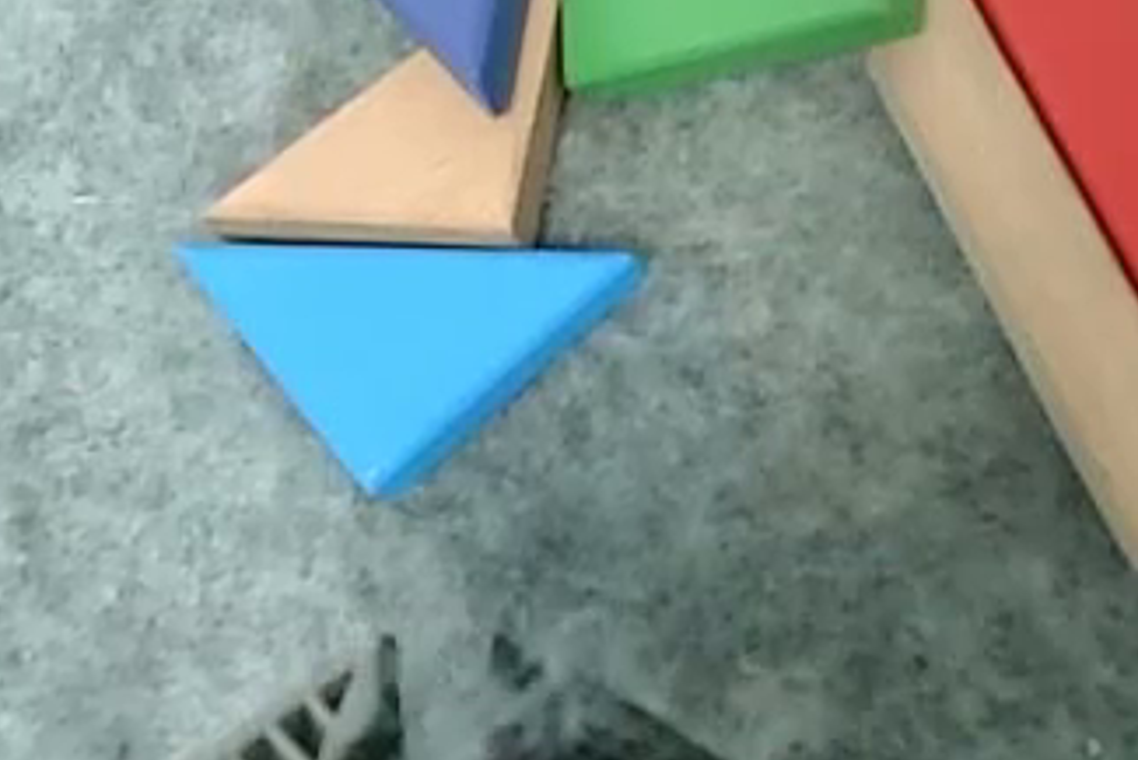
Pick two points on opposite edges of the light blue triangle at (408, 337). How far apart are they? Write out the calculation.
True size: about 2.5 cm
Edges: (405, 489), (410, 244)
Size in pixels = sqrt((410 - 405)^2 + (489 - 244)^2) = 245 px
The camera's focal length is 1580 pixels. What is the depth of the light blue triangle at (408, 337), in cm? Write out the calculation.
Distance from the camera = focal length * true size / size in pixels = 1580 * 2.5 / 245 = 16.1 cm
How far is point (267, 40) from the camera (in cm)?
18.0
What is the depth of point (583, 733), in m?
0.121
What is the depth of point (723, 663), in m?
0.151
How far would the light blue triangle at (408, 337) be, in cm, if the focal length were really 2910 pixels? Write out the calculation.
Distance from the camera = focal length * true size / size in pixels = 2910 * 2.5 / 245 = 29.7 cm
